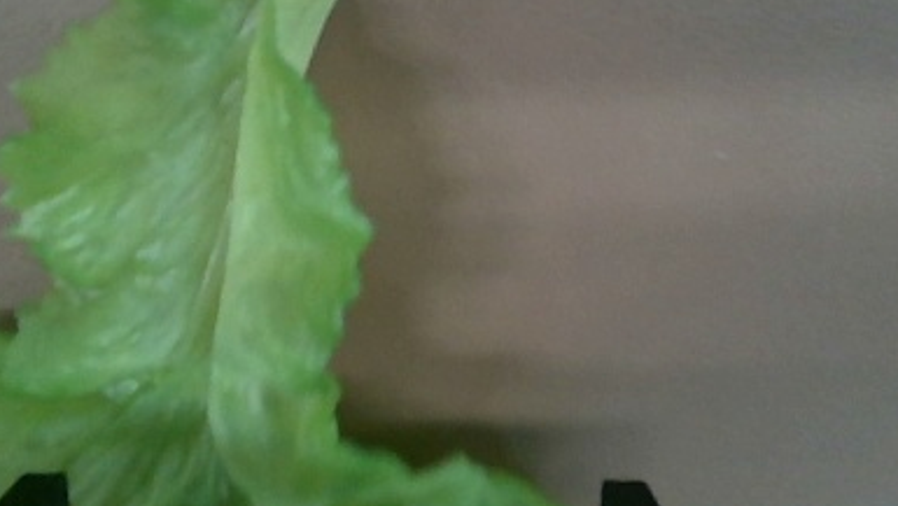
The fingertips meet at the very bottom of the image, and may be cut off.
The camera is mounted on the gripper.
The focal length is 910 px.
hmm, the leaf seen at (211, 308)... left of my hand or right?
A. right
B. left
B.

